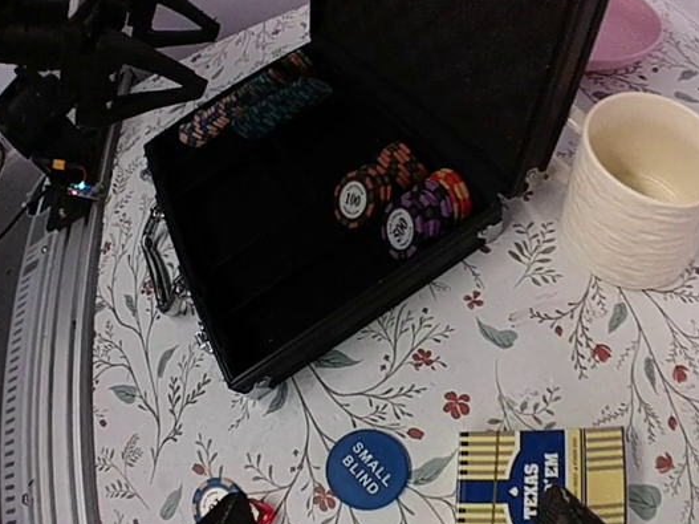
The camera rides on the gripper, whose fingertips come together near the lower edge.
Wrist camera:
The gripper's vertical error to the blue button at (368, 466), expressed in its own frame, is 11 cm down.
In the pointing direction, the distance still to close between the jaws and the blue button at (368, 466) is 12 cm.
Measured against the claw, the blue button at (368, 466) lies left.
